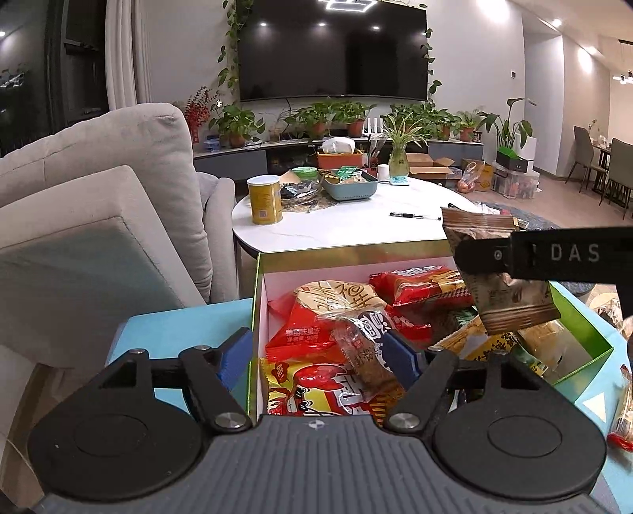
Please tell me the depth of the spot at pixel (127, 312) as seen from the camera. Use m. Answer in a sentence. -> In this image, the depth of the spot at pixel (127, 312) is roughly 0.34 meters.
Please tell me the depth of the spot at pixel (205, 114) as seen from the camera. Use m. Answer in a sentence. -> In this image, the depth of the spot at pixel (205, 114) is roughly 1.87 meters.
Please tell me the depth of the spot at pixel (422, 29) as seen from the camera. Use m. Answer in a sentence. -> In this image, the depth of the spot at pixel (422, 29) is roughly 1.83 meters.
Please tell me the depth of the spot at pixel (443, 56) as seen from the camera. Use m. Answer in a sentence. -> In this image, the depth of the spot at pixel (443, 56) is roughly 2.01 meters.
